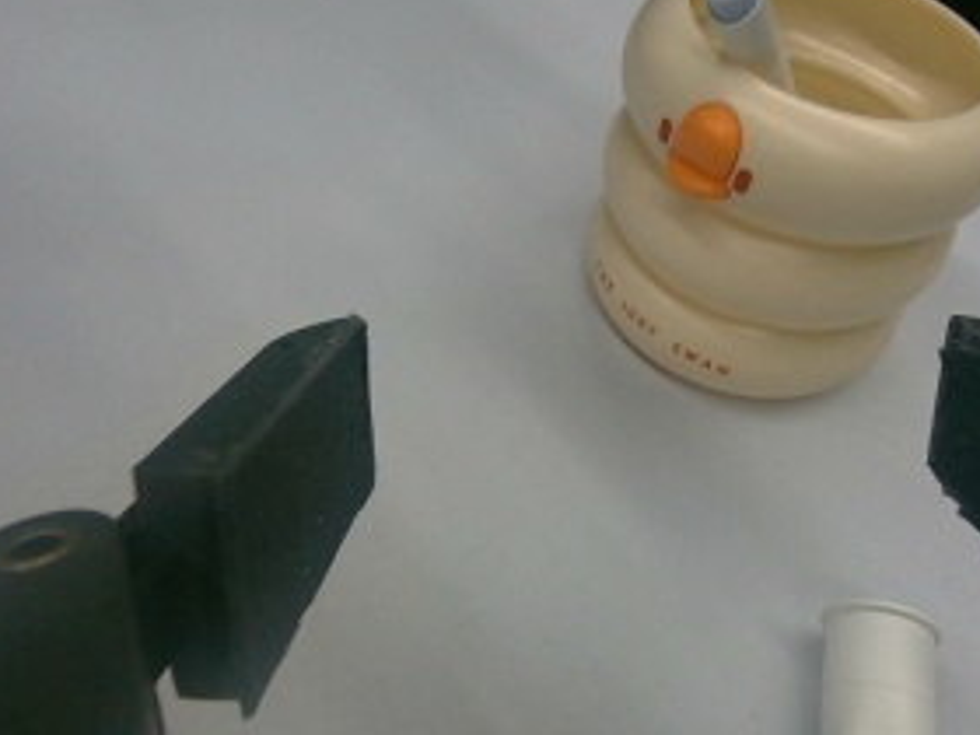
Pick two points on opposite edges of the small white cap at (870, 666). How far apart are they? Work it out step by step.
Actual span ≈ 2.3 cm
Endpoints: (824, 666), (936, 666)
Apparent span = 936 - 824 = 112 px
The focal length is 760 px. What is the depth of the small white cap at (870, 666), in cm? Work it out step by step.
Distance from the camera = focal length * actual span / apparent span = 760 * 2.3 / 112 = 15.6 cm
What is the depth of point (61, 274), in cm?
22.7
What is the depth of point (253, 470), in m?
0.069
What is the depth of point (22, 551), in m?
0.060
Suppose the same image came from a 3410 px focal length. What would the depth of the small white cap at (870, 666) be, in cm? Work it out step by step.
Distance from the camera = focal length * actual span / apparent span = 3410 * 2.3 / 112 = 70.0 cm
